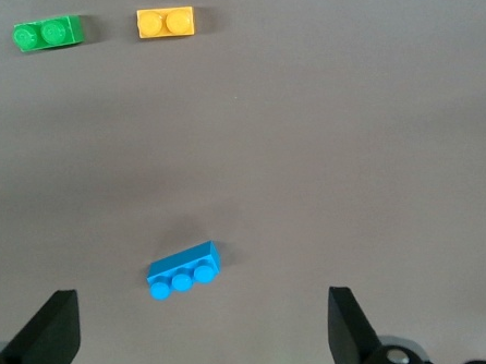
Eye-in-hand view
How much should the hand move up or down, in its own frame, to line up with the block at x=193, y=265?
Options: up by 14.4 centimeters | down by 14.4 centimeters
down by 14.4 centimeters
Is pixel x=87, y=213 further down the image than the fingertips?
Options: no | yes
no
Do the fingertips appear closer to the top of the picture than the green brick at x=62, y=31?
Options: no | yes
no
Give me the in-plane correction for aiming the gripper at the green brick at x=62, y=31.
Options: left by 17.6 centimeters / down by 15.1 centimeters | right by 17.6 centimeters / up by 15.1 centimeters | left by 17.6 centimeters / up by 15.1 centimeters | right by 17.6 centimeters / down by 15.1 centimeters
left by 17.6 centimeters / up by 15.1 centimeters
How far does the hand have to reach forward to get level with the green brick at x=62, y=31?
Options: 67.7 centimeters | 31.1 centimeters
31.1 centimeters
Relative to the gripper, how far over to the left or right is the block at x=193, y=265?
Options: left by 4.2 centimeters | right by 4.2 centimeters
left by 4.2 centimeters
